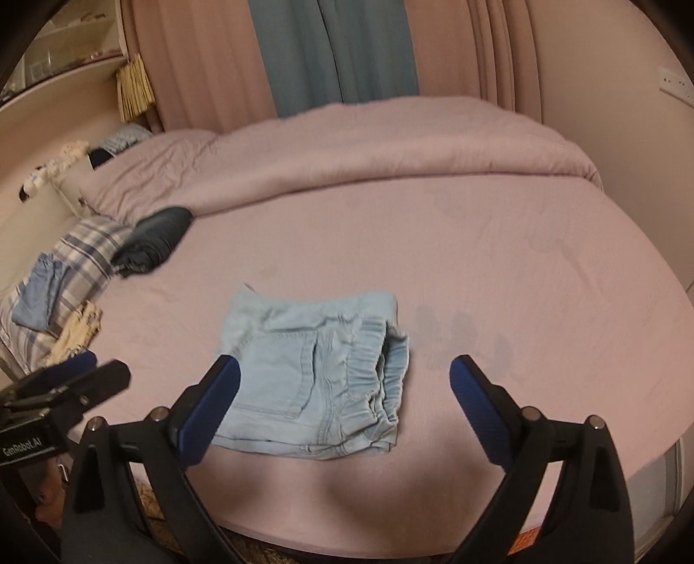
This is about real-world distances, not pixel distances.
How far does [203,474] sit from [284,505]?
10.3 centimetres

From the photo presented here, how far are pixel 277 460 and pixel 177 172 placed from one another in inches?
44.31

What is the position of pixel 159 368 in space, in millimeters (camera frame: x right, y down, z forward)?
(-295, 133, 321)

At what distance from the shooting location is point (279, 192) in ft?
2.07

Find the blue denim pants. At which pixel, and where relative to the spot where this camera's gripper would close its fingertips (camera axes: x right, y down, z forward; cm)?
(312, 382), offset (-3.7, 6.5, 12.7)

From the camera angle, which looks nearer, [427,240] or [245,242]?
[427,240]

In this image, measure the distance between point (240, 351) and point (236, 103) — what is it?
1393 mm

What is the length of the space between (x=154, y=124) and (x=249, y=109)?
0.70 meters

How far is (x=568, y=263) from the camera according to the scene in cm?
30.5

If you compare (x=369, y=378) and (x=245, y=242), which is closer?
(x=369, y=378)

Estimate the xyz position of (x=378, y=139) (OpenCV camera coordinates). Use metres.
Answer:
(0.077, -0.368, 0.607)

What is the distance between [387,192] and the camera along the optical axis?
0.54 meters

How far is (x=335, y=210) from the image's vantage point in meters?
0.53

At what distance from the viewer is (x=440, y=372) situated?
253 millimetres

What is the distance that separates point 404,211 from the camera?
0.48 meters

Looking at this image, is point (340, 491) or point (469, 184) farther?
point (469, 184)

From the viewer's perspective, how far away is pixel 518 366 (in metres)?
0.23

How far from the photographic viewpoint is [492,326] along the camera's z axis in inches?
10.85
